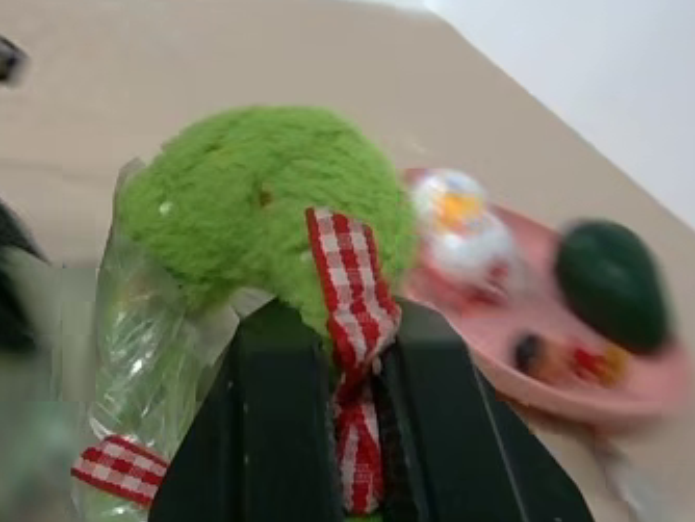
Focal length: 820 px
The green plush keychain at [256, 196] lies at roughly 10.2 centimeters from the camera.
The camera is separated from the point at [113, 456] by 10.6 centimeters.
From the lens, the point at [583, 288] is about 48.9 centimeters away.
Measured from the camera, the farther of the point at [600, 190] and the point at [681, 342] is the point at [600, 190].
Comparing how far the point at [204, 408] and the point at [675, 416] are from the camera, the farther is the point at [675, 416].
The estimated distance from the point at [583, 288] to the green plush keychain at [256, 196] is 41.4 centimeters.
